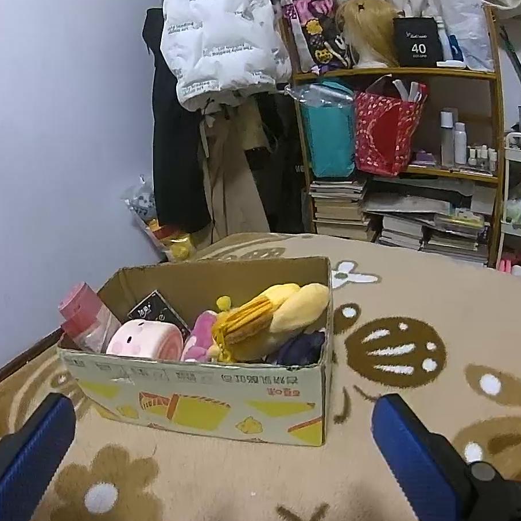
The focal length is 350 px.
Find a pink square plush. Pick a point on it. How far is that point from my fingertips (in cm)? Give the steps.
Where the fingertips would meet: at (227, 391), depth ≈ 12.9 cm
Pink square plush: at (144, 341), depth ≈ 31.2 cm
Ahead = object depth − fingertip depth = 31.2 − 12.9 = 18.3 cm
Right of the fingertips ≈ -7.3 cm
Down from the fingertips ≈ 0.6 cm
Distance = √(ahead² + right² + down²) = √(18.3² + (-7.3)² + 0.6²) = 19.7 cm
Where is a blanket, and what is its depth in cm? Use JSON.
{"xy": [454, 372], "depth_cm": 30.8}
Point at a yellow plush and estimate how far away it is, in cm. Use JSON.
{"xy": [271, 311], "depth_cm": 26.1}
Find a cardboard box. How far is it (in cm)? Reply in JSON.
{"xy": [207, 401], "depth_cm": 28.2}
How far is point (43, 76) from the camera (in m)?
0.942
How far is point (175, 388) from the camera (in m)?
0.281
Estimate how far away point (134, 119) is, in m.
1.251
